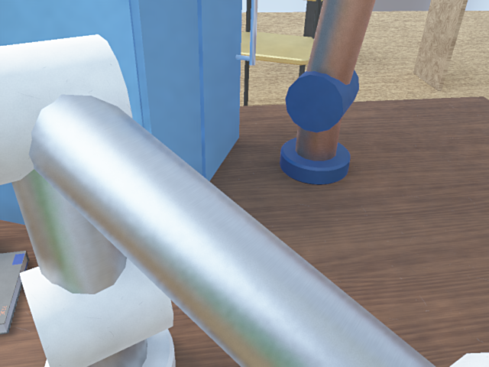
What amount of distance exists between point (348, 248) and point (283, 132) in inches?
14.55

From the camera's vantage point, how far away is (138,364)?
1.358ft

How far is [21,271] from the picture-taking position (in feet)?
1.837

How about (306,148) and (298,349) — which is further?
(306,148)

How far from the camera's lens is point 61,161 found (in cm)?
27.8

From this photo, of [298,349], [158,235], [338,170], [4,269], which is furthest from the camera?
[338,170]

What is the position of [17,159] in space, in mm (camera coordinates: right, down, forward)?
(-152, -16, 292)

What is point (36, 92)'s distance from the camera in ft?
0.935

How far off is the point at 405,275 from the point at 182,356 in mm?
310

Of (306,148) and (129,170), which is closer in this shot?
(129,170)

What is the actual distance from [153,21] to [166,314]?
0.993 feet

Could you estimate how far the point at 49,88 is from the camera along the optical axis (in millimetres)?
289

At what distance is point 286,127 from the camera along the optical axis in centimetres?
95.0

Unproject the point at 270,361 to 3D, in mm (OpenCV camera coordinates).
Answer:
(14, 94, 230)

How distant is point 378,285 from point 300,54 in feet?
5.783

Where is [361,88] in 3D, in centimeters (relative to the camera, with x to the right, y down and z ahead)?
(82.4, -66.8, 306.6)

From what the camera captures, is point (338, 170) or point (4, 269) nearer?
point (4, 269)

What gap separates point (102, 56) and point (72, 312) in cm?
19.4

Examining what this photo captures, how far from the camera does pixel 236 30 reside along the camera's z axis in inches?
29.60

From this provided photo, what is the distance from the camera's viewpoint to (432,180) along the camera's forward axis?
2.572ft

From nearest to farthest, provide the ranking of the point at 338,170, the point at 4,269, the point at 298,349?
the point at 298,349 → the point at 4,269 → the point at 338,170

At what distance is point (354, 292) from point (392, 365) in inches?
13.51

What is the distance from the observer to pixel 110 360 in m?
0.384
